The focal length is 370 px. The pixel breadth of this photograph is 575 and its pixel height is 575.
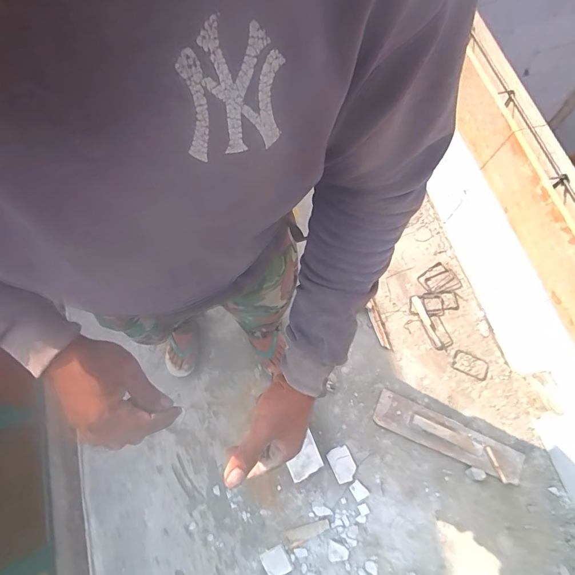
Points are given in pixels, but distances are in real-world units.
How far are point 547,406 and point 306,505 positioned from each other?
0.837 metres

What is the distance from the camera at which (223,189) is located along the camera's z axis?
0.240 metres

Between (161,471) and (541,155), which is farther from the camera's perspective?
(161,471)

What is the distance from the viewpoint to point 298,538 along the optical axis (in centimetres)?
118.9

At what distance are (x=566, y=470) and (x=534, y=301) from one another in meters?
0.570

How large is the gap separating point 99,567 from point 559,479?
1.517 meters

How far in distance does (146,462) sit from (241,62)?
1.400 m

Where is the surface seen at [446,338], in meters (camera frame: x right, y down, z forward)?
(0.587, 0.187, 1.378)

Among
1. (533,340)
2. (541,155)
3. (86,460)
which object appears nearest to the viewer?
(541,155)

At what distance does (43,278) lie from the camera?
0.301m

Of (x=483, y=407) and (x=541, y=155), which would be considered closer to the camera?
(x=541, y=155)

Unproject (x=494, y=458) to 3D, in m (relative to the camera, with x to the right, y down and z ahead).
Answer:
(0.688, 0.570, 1.238)

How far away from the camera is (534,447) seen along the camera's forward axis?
1.255 m

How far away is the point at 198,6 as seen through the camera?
0.490ft

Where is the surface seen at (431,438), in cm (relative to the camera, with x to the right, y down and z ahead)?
(49.0, 51.1, 126.3)

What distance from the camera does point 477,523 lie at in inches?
47.46

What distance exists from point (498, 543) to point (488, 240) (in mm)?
976

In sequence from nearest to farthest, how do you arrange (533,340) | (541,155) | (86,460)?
(541,155), (533,340), (86,460)

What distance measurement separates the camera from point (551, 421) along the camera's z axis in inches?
46.96

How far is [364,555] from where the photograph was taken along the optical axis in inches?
46.15

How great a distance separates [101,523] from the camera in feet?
3.991

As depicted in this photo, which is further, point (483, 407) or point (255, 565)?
point (483, 407)

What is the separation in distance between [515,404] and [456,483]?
352 millimetres
